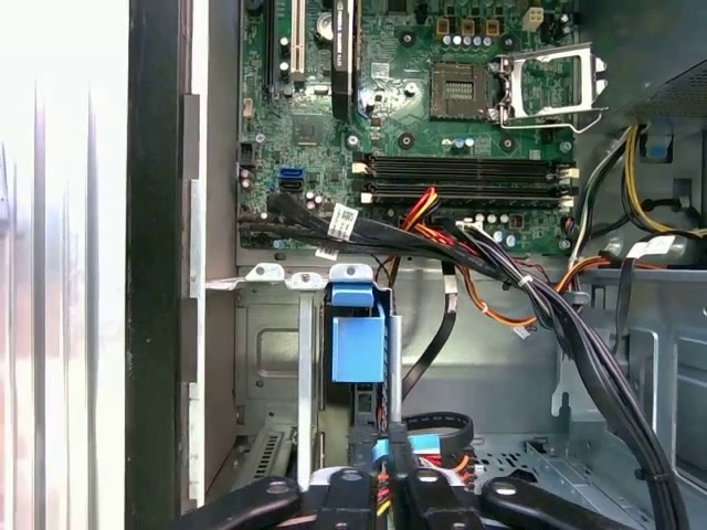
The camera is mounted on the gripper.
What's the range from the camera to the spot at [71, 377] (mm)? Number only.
327
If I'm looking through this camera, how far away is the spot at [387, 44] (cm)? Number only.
32
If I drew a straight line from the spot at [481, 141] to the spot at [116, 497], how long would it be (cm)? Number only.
38
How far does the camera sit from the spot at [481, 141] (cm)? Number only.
32
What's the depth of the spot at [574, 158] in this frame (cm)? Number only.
33
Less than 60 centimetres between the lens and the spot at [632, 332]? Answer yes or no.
yes
